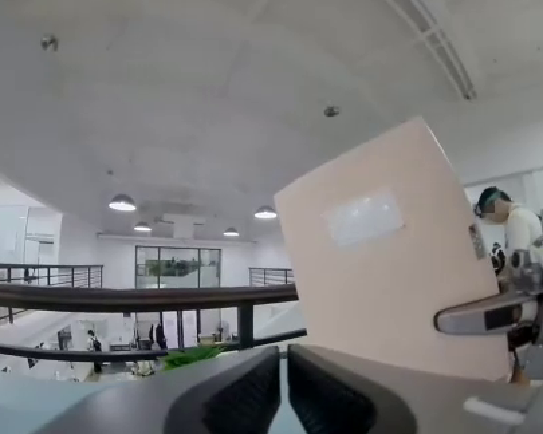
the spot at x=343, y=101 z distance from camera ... 281.2 centimetres
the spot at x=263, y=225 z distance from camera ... 630.6 centimetres
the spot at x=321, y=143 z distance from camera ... 368.7 centimetres
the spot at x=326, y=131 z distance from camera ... 341.8 centimetres
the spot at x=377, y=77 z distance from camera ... 236.5 centimetres
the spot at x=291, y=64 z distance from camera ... 230.8 centimetres
